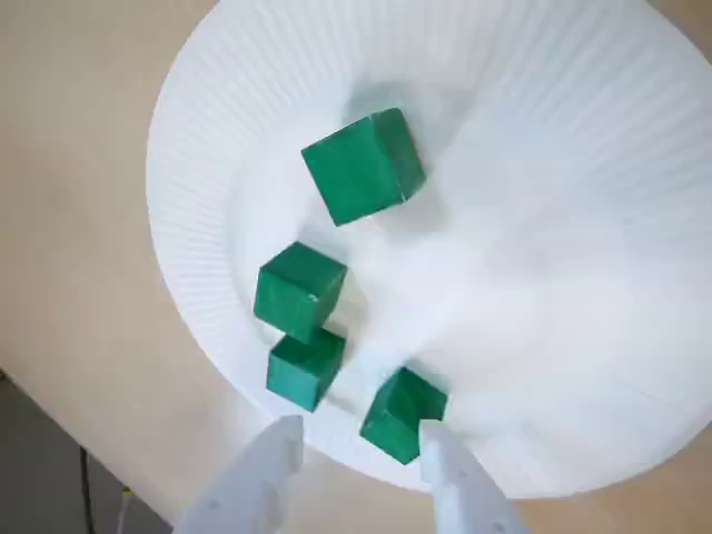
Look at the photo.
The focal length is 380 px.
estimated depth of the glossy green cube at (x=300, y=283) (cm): 12
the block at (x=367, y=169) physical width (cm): 3
